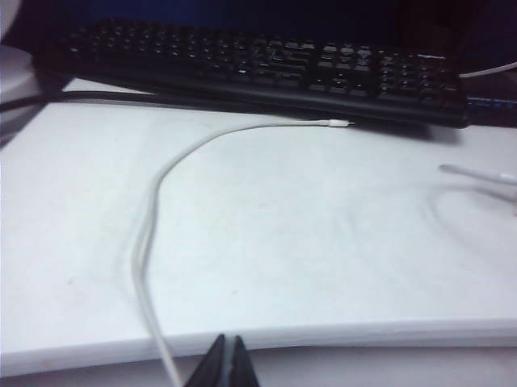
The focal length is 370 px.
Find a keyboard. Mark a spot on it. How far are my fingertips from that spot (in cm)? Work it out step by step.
Where the fingertips would meet: at (229, 341), depth ≈ 9.5 cm
Keyboard: at (336, 76), depth ≈ 36.5 cm
Forward = object depth − fingertip depth = 36.5 − 9.5 = 27.0 cm
Right of the fingertips ≈ 8.0 cm
Down from the fingertips ≈ -15.5 cm
Total distance = √(forward² + right² + down²) = √(27.0² + 8.0² + (-15.5)²) = 32.1 cm
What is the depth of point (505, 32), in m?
0.516
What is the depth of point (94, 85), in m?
0.377
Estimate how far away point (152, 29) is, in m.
0.453
